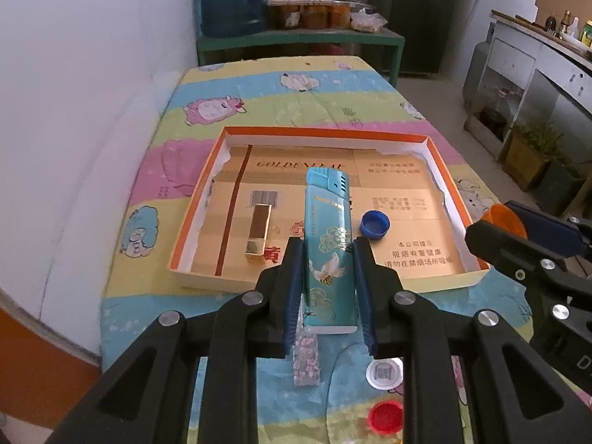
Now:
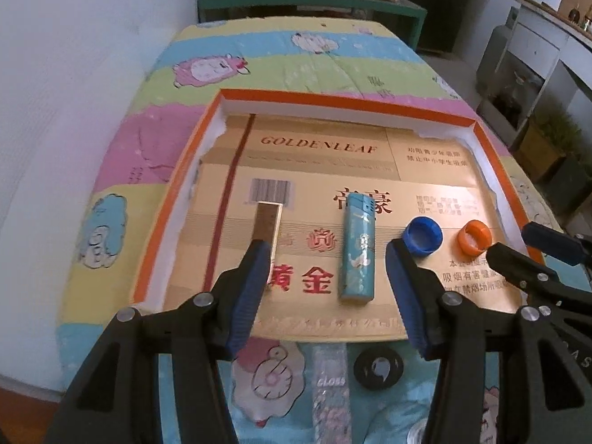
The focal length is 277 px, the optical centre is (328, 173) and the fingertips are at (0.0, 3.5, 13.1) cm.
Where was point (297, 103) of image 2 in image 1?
[284, 135]
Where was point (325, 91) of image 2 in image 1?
[307, 124]
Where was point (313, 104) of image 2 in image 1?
[296, 135]
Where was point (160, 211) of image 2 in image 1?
[185, 216]
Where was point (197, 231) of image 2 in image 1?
[213, 227]
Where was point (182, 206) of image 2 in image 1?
[201, 211]
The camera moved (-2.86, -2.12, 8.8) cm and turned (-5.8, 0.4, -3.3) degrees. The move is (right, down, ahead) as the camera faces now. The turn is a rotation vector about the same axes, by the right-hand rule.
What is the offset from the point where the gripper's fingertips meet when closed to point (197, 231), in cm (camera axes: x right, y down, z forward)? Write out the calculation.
Same point in image 1: (213, 227)
Lens distortion: large, but it has little effect on this depth
Corrected for the turn = (213, 227) rotated by (5.8, -0.4, 3.3) degrees = (210, 192)
Shift in y = 192 - 231 = -39 px
Pixels from centre = 192 - 173 = 19 px
Depth = (focal length × move down - pixels from centre × move ahead) / shift = (277 × (-2.12) - 19 × 8.8) / (-39) = (-587.24 - 167.2) / (-39) = -754.44 / (-39) = 19.3 cm
Right of the camera ≈ -10.1 cm
Down from the camera ≈ 4.5 cm
Offset = (right, down, depth) - fingertips = (-10.1, 4.5, 19.3) - (0.0, 3.5, 13.1) = (-10.1, 1.0, 6.2) cm
Would the fingertips close on that exact spot? no
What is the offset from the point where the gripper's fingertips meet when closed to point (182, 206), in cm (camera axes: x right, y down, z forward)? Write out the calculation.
Same point in image 1: (201, 211)
Lens distortion: large, but it has little effect on this depth
Corrected for the turn = (201, 211) rotated by (5.8, -0.4, 3.3) degrees = (198, 175)
Shift in y = 175 - 206 = -31 px
Pixels from centre = 175 - 173 = 2 px
Depth = (focal length × move down - pixels from centre × move ahead) / shift = (277 × (-2.12) - 2 × 8.8) / (-31) = (-587.24 - 17.6) / (-31) = -604.84 / (-31) = 19.5 cm
Right of the camera ≈ -11.5 cm
Down from the camera ≈ 2.5 cm
Offset = (right, down, depth) - fingertips = (-11.5, 2.5, 19.5) - (0.0, 3.5, 13.1) = (-11.5, -1.0, 6.4) cm
Would the fingertips close on that exact spot? no
